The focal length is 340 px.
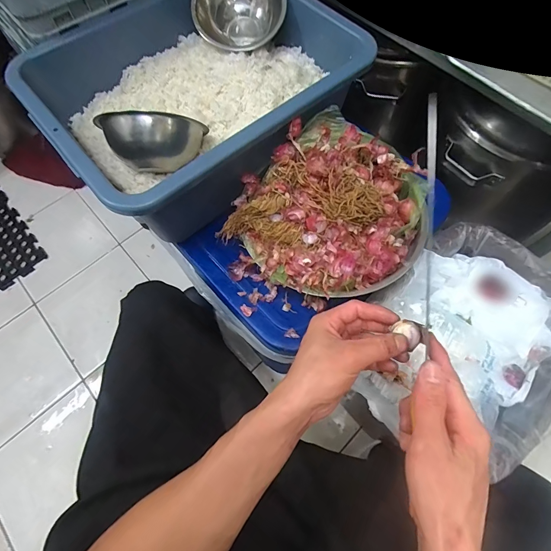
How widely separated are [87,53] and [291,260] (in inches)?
20.13

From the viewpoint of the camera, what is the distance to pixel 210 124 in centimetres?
57.8

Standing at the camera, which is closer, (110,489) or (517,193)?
(110,489)

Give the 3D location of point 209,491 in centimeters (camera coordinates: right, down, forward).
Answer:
(-5.6, 18.4, 30.2)

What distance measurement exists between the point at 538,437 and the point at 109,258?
1.133 meters

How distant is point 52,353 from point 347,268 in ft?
3.228

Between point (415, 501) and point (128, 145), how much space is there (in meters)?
0.535

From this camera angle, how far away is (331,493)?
43.8 cm

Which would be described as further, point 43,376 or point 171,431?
point 43,376

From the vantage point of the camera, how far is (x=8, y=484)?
3.007ft

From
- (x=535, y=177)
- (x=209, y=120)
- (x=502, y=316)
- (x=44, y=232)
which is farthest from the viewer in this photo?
(x=44, y=232)

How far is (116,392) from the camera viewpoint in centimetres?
47.1

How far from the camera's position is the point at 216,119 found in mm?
575

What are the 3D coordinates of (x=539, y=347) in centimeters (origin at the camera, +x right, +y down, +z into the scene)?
(41.6, 11.2, 54.0)

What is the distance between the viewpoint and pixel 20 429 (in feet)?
3.077

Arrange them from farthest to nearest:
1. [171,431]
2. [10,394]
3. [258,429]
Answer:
[10,394] > [171,431] > [258,429]

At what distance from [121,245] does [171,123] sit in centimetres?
71.8

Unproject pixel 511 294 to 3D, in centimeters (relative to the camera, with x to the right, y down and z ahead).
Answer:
(36.7, 2.7, 52.7)

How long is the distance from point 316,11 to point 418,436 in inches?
25.74

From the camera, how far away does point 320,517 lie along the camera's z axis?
409 mm

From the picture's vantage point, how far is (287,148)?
50.8 cm

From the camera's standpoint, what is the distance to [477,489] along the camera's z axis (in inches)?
10.02

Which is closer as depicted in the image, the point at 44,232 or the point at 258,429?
the point at 258,429
